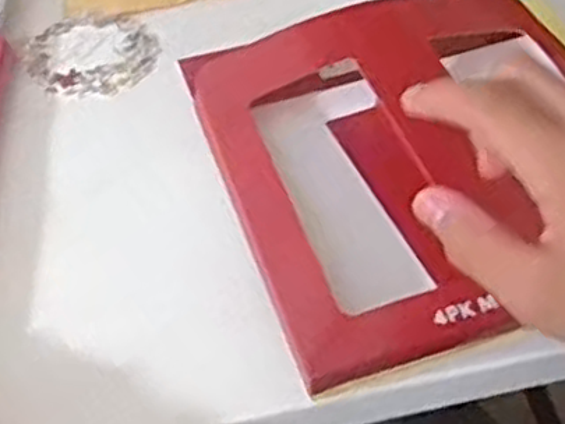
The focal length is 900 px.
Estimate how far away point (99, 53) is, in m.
0.51
